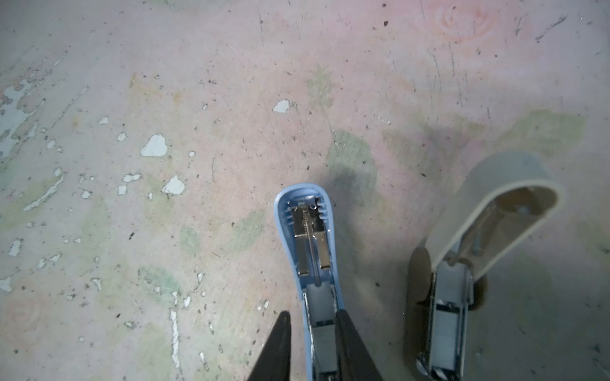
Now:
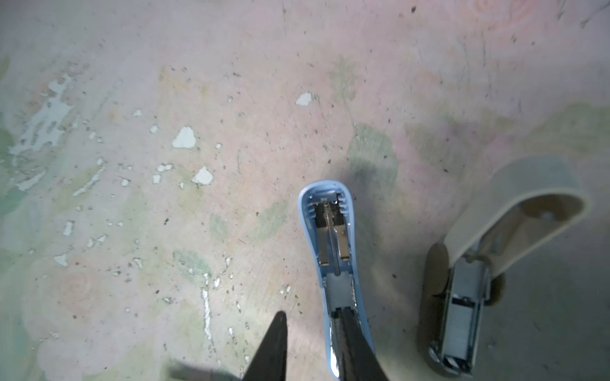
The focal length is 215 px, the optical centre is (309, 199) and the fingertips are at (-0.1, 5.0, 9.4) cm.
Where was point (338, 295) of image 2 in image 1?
[319, 308]
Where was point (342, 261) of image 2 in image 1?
[322, 270]
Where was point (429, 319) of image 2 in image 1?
[414, 329]
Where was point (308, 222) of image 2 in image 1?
[286, 229]
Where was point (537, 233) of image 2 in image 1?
[514, 231]
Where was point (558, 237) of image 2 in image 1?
[533, 236]
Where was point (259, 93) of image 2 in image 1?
[236, 100]
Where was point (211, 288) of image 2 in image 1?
[180, 308]
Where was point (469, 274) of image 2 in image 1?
[451, 278]
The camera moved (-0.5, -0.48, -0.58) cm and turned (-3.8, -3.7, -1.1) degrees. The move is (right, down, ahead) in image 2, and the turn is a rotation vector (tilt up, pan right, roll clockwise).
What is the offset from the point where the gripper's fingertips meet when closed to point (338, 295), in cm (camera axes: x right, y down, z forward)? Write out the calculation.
Match in image 1: (319, 308)
Lens distortion: small
Corrected for the turn = (319, 308) rotated by (3.8, 3.7, 1.1) degrees = (331, 291)
Shift in x = 331 − 338 = -7 px, too small to triangulate
Depth ≈ 12.4 cm
Right of the camera ≈ 1.6 cm
Down from the camera ≈ 5.2 cm
Offset = (right, down, depth) − fingertips = (1.6, 5.2, 12.4) − (-0.1, 5.0, 9.4) = (1.7, 0.2, 3.0) cm
Would closing now pinch that exact spot? no
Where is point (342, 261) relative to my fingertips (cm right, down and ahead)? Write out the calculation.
Match in image 1: (322, 270)
Lens distortion: small
Corrected for the turn = (322, 270) rotated by (3.8, 3.7, 1.1) degrees = (334, 255)
Shift in x = 334 − 342 = -8 px, too small to triangulate
Depth ≈ 12.2 cm
Right of the camera ≈ 1.8 cm
Down from the camera ≈ 3.3 cm
Offset = (right, down, depth) − fingertips = (1.8, 3.3, 12.2) − (-0.1, 5.0, 9.4) = (1.9, -1.7, 2.8) cm
Would closing now pinch that exact spot? no
